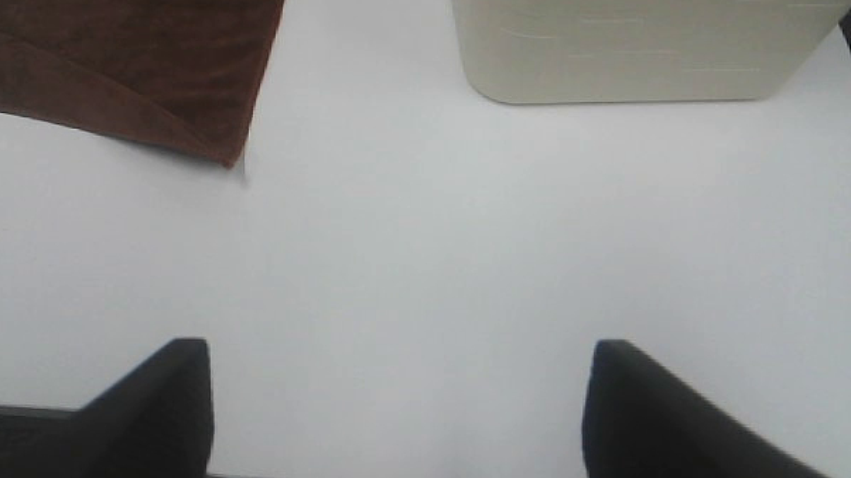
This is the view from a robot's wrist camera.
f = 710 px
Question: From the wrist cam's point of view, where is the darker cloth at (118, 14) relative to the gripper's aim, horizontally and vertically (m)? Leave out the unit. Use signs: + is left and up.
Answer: [0.177, 0.023]

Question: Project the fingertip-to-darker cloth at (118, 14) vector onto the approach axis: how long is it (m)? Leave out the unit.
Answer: 0.385

